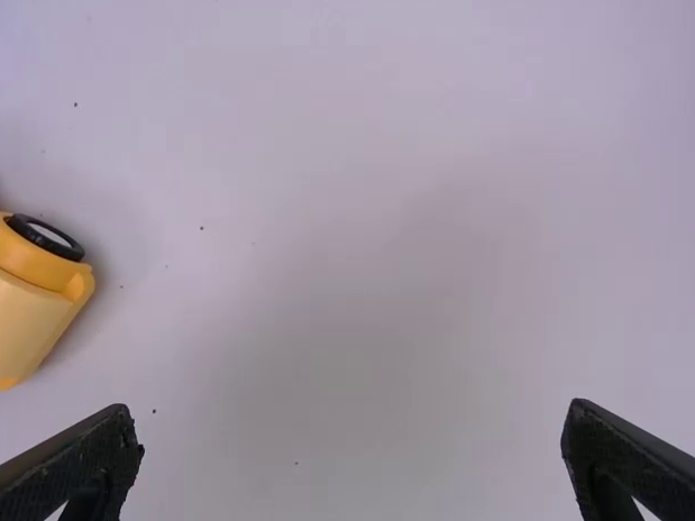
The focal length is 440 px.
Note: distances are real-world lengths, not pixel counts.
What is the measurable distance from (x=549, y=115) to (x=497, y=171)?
1.44 inches

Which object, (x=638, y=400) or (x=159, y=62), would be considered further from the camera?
(x=638, y=400)

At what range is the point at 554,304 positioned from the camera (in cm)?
19.9

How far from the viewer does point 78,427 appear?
7.9 centimetres

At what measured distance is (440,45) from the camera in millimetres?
195

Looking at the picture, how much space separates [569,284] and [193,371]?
0.556 ft

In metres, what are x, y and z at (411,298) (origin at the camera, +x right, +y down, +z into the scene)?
(0.028, 0.016, 0.191)

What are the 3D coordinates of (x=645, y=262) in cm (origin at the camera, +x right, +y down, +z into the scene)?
(14.0, 0.1, 20.5)

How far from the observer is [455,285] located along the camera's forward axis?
194 mm

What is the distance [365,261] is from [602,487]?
12.3 cm

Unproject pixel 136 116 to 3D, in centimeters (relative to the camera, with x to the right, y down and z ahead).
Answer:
(-8.6, -5.9, 17.9)

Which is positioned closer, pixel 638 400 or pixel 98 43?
pixel 98 43

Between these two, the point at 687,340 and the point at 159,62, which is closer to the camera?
the point at 159,62

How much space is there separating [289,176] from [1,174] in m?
0.11

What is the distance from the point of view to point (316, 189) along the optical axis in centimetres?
18.7

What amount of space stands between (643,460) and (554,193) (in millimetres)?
152

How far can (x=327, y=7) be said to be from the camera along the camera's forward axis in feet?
0.62

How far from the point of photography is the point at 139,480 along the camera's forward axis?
0.580 ft

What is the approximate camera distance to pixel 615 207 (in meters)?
0.20

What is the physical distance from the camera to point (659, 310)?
0.20 metres

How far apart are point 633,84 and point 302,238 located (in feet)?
0.56
